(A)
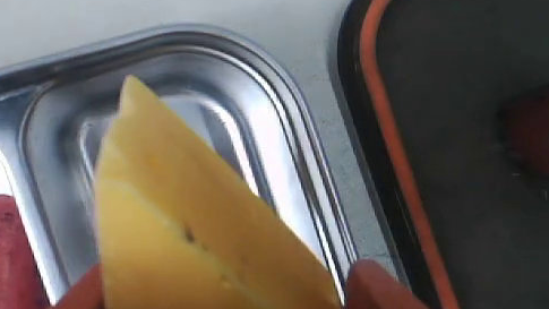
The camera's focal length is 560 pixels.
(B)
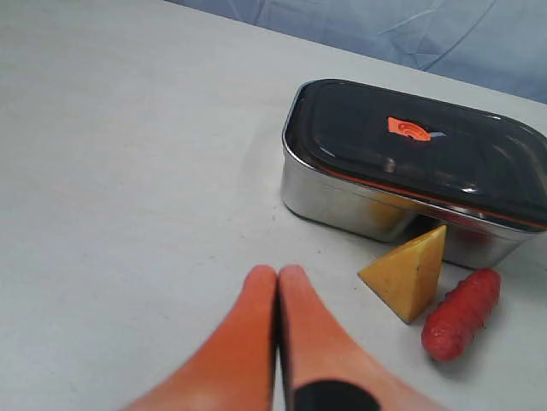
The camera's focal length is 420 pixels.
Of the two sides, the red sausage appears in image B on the right.
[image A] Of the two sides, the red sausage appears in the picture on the left.
